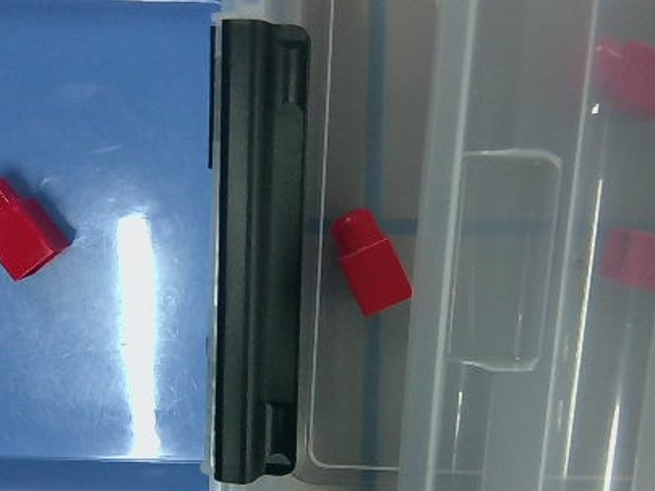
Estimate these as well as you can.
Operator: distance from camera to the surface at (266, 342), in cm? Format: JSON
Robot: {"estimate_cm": 29}
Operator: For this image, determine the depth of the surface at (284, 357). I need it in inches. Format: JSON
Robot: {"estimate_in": 12}
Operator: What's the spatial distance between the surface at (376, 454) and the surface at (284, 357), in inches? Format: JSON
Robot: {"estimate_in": 8}
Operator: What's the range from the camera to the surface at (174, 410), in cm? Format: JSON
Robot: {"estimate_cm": 47}
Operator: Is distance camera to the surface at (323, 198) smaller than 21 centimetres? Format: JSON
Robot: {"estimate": false}
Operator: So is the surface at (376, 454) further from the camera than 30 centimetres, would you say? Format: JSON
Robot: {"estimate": true}
